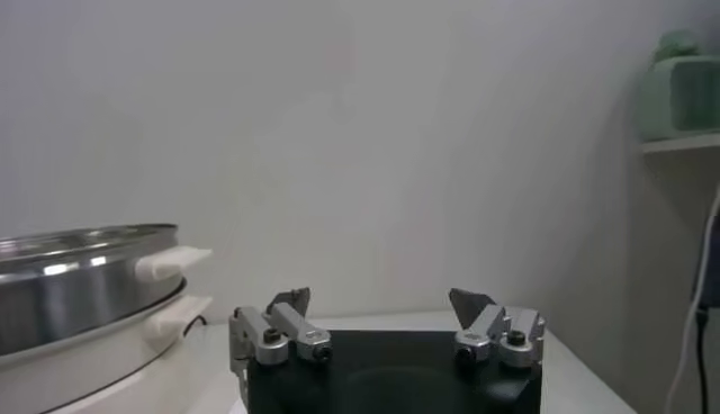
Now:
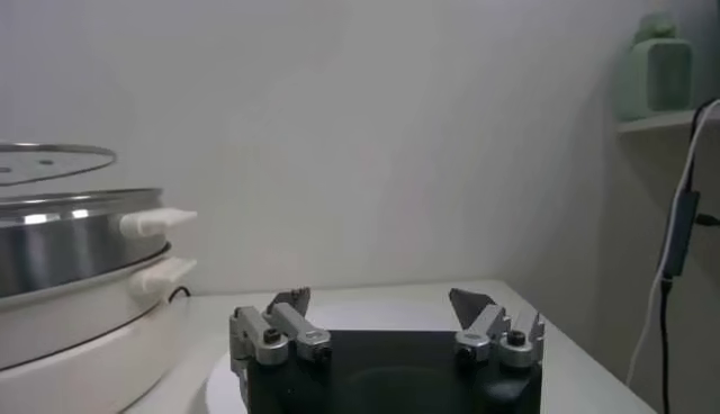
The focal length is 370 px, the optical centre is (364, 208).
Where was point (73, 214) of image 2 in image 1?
[91, 262]
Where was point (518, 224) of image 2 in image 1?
[538, 249]
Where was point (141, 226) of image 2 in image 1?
[155, 271]
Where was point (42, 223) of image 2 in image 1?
[61, 273]
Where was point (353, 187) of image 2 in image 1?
[368, 214]
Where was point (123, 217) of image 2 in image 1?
[138, 261]
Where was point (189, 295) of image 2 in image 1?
[206, 323]
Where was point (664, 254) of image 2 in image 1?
[698, 286]
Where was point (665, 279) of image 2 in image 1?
[700, 311]
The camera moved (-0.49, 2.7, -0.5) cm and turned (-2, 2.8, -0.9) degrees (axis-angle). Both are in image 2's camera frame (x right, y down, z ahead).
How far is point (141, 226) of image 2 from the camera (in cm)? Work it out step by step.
In image 1: (155, 271)
Lens distortion: small
With the camera's turn undone = (155, 271) rotated by (2, -2.8, 0.9) degrees = (131, 256)
Shift in y = 256 - 226 = 30 px
Pixels from centre = 256 - 208 = 48 px
Depth = (focal length × move down - pixels from centre × move ahead) / shift = (370 × 2.7 - 48 × (-0.5)) / 30 = (999 - (-24)) / 30 = 1023 / 30 = 34.1 cm
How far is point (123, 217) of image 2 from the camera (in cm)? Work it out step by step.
In image 1: (138, 261)
Lens distortion: small
With the camera's turn undone = (138, 261) rotated by (2, -2.8, 0.9) degrees = (113, 246)
Shift in y = 246 - 217 = 29 px
Pixels from centre = 246 - 208 = 38 px
Depth = (focal length × move down - pixels from centre × move ahead) / shift = (370 × 2.7 - 38 × (-0.5)) / 29 = (999 - (-19)) / 29 = 1018 / 29 = 35.1 cm
